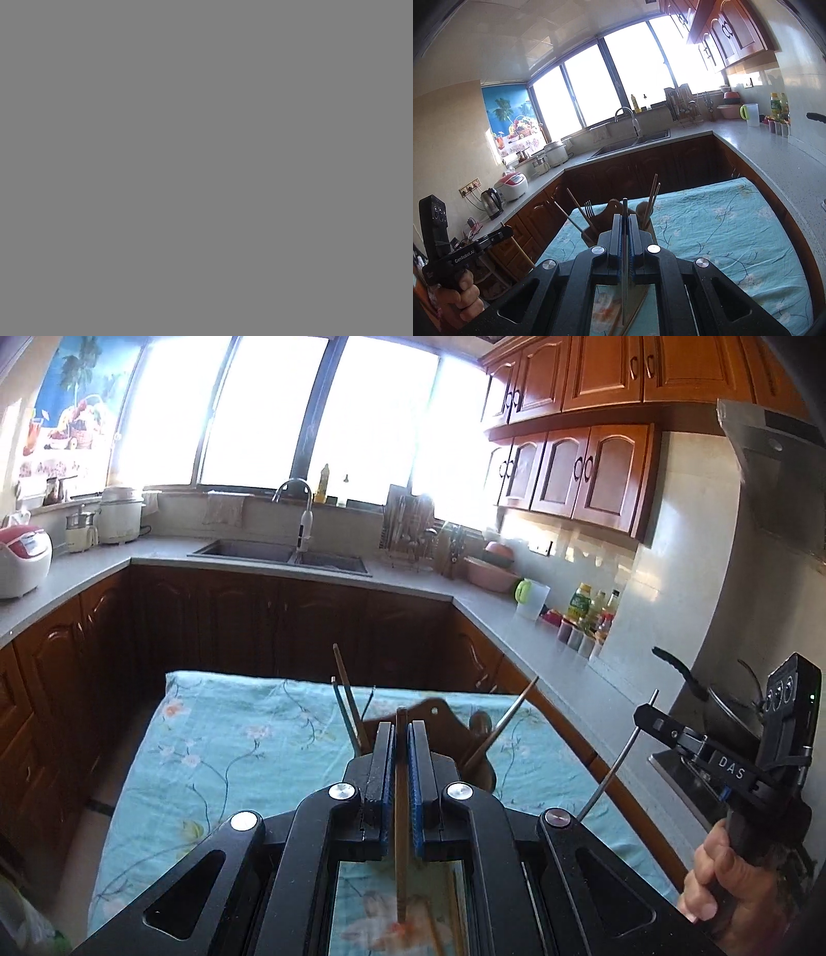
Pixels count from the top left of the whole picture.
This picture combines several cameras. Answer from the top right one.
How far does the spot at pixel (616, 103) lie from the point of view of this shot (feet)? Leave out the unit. 6.1
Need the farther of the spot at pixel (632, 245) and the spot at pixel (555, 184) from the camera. spot at pixel (555, 184)
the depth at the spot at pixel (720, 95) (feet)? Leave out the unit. 4.0
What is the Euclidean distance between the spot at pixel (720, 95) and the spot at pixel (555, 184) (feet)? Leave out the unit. 6.1
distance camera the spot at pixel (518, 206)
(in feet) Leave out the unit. 3.2
